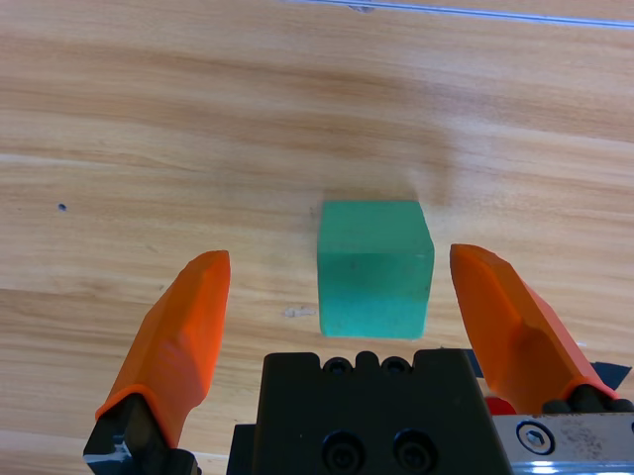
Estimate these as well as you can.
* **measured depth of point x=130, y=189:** 17 centimeters
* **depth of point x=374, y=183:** 16 centimeters
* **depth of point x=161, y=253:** 19 centimeters
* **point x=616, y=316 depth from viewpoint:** 19 centimeters
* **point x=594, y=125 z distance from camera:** 14 centimeters
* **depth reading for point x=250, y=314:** 20 centimeters
